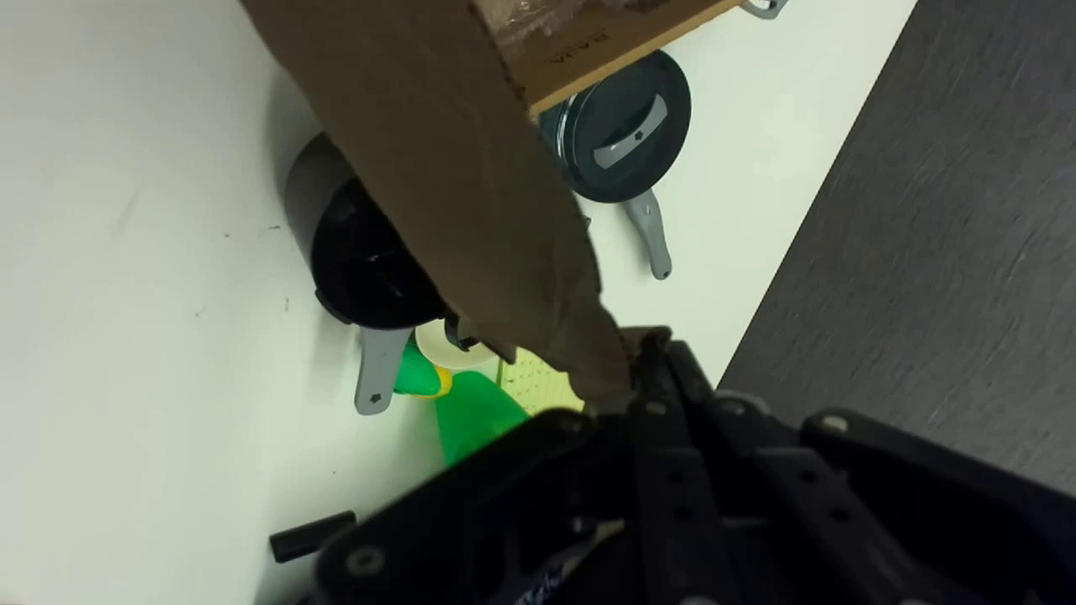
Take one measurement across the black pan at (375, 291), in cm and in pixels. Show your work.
Real size: about 14.1 cm
Opposite edges: (320, 135), (400, 357)
Size in the image = sqrt((400 - 320)^2 + (357 - 135)^2) = 236 px
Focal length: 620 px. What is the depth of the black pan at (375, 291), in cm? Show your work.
Depth = focal length * real size / size in the image = 620 * 14.1 / 236 = 37.0 cm
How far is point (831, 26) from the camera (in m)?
0.512
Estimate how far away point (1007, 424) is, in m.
0.712
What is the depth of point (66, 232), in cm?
34.8
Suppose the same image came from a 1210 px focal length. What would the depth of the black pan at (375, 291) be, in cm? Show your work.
Depth = focal length * real size / size in the image = 1210 * 14.1 / 236 = 72.3 cm
